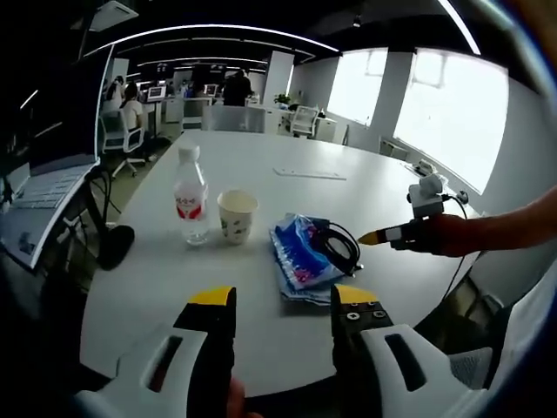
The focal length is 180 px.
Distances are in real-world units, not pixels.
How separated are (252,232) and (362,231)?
273mm

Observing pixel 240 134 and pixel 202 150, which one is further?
pixel 240 134

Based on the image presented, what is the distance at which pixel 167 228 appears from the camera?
0.315 m

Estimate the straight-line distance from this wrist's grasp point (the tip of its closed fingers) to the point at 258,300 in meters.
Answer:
0.152

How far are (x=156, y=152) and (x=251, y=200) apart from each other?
2968 millimetres

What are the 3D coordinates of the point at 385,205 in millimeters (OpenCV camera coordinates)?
(370, -10, 599)

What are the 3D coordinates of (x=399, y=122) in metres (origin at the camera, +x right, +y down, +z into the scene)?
(1.888, -1.408, 2.364)

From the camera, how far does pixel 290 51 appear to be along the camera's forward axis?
14.159ft

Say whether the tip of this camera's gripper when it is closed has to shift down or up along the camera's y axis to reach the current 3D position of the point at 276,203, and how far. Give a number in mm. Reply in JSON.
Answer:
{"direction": "up", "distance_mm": 62}

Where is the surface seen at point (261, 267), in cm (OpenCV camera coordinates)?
(-3.8, 10.0, 29.6)

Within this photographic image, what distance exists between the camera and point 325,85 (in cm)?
419.2

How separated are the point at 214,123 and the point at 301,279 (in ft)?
3.615

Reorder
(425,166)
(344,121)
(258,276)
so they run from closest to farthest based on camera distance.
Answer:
1. (258,276)
2. (425,166)
3. (344,121)

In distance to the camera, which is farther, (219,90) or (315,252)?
(219,90)

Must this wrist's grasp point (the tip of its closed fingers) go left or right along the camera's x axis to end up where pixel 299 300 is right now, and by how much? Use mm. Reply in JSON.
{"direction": "right", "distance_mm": 26}

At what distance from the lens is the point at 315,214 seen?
0.458 m

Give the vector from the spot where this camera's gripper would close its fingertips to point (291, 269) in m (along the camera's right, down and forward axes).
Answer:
(0.013, 0.048, 0.159)

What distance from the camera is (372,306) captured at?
7.9 centimetres

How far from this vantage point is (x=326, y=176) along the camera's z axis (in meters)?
0.689

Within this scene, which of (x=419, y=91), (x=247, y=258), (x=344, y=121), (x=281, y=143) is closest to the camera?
(x=247, y=258)

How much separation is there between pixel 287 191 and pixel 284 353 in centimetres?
42.2

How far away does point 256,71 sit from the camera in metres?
4.979

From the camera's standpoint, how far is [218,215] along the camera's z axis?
383 millimetres

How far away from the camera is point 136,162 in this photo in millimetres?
1997

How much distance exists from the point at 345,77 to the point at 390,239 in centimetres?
470.2

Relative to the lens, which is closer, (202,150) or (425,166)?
(202,150)

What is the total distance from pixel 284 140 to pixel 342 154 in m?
0.360
